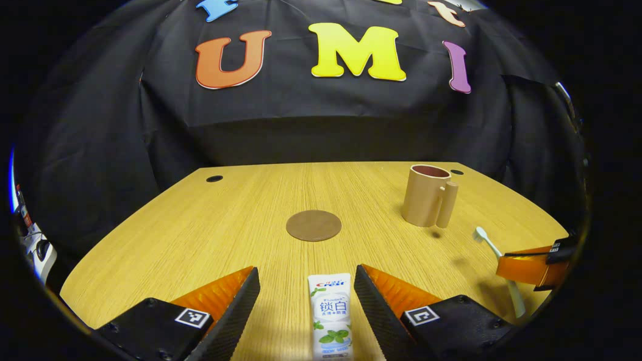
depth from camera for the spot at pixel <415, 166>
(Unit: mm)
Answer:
roughly 315 millimetres
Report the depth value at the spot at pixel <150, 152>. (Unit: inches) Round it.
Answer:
roughly 20 inches
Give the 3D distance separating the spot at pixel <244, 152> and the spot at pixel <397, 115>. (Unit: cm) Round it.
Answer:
roughly 56 centimetres
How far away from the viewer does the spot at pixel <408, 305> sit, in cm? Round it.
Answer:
roughly 8 centimetres
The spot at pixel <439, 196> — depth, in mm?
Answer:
roughly 266 millimetres
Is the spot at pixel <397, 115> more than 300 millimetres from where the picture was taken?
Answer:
yes
